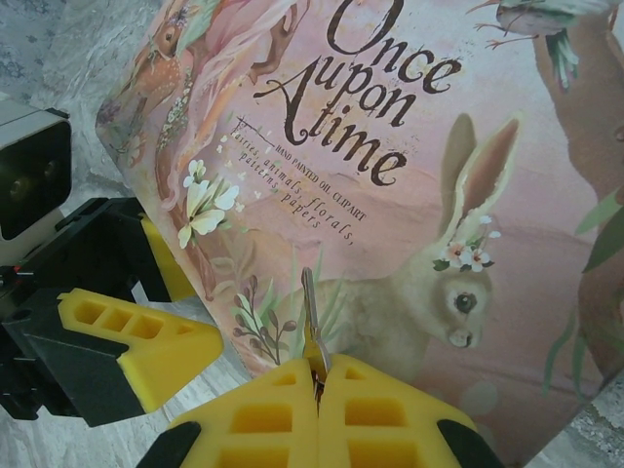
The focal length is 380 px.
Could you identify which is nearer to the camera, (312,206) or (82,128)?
(312,206)

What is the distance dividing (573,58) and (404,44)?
1.75 inches

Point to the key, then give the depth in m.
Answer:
(308, 312), 0.101 m

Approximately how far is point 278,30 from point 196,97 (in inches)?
1.82

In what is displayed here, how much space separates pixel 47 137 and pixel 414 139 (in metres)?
0.144

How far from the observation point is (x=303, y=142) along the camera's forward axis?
12.3 cm

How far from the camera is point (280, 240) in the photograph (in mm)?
118

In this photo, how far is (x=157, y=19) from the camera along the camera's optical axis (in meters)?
0.202

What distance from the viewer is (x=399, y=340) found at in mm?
90

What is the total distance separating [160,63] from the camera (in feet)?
0.620

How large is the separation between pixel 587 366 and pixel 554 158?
0.138 feet

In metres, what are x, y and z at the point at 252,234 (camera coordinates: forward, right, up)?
(0.126, -0.020, 0.000)

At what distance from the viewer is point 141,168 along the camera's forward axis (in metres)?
0.175

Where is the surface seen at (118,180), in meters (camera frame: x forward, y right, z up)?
(0.362, -0.186, 0.051)

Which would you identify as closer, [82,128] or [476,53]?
[476,53]

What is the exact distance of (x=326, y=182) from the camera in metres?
0.114

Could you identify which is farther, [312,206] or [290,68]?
[290,68]

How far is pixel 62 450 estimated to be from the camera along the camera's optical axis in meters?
0.305
